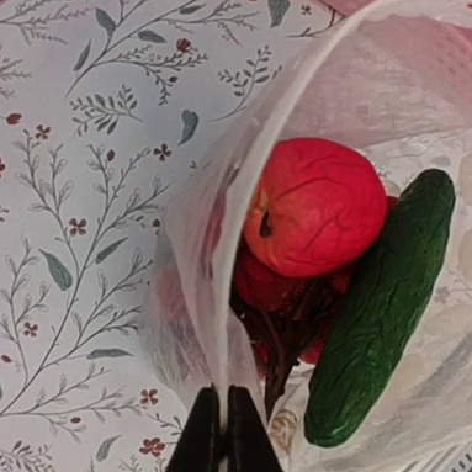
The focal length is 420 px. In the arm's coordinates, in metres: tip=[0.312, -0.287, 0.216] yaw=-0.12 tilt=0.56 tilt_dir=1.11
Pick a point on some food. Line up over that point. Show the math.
Food: pixel (390, 291)
Spot straight below the gripper: (166, 287)
Error right in the picture ≈ 0.082 m
Error up in the picture ≈ 0.015 m
Picture right, in the arm's axes = (cos(yaw), sin(yaw)) = (cos(-0.12), sin(-0.12)) = (0.993, -0.120)
Picture up, in the arm's axes = (-sin(yaw), cos(yaw)) = (0.120, 0.993)
Move = error right · picture right + error up · picture up = 0.082 · (0.993, -0.120) + 0.015 · (0.120, 0.993) = (0.083, 0.005) m
Target = tip + move = (0.312, -0.287) + (0.083, 0.005) = (0.395, -0.282) m
Length of the move = √(0.083² + 0.005²) = 0.083 m
Lined up before the move (within 0.02 m)? 0.083 ≥ 0.02, so no
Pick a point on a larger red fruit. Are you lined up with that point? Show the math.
Larger red fruit: pixel (316, 215)
Spot straight below the gripper: (166, 287)
Error right in the picture ≈ 0.049 m
Error up in the picture ≈ 0.047 m
Picture right, in the arm's axes = (cos(yaw), sin(yaw)) = (cos(-0.12), sin(-0.12)) = (0.993, -0.120)
Picture up, in the arm's axes = (-sin(yaw), cos(yaw)) = (0.120, 0.993)
Move = error right · picture right + error up · picture up = 0.049 · (0.993, -0.120) + 0.047 · (0.120, 0.993) = (0.054, 0.041) m
Target = tip + move = (0.312, -0.287) + (0.054, 0.041) = (0.366, -0.246) m
Length of the move = √(0.054² + 0.041²) = 0.068 m
Lined up (within 0.02 m)? 0.068 ≥ 0.02, so no
